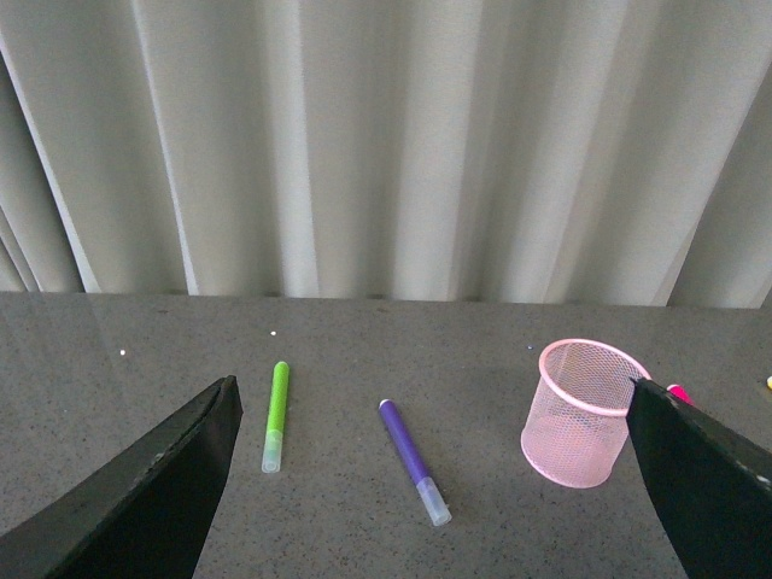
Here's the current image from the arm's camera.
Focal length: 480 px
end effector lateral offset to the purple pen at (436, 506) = right 3.2 cm
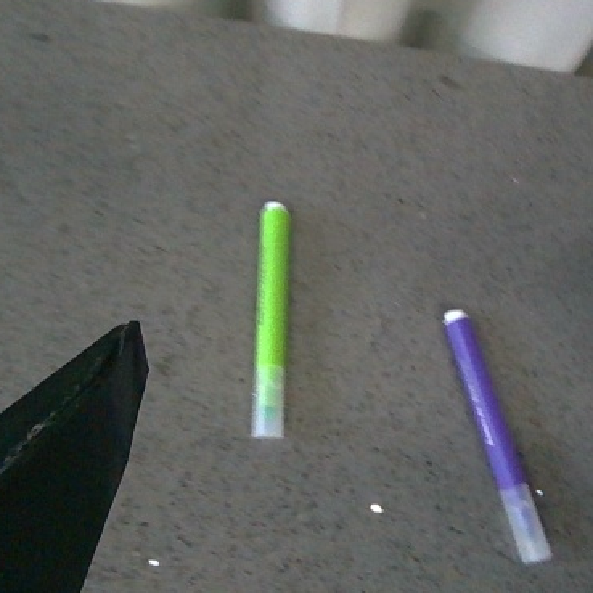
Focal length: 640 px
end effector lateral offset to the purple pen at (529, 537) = right 8.7 cm
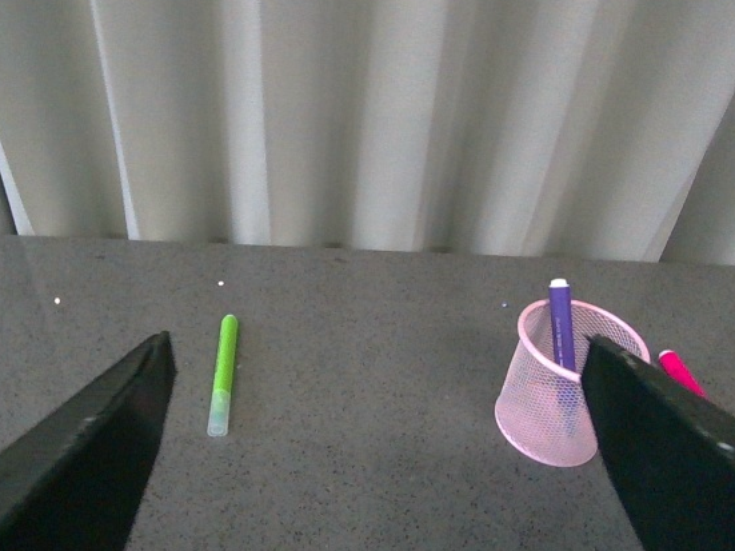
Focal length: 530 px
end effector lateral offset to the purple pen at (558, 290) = right 16.9 cm
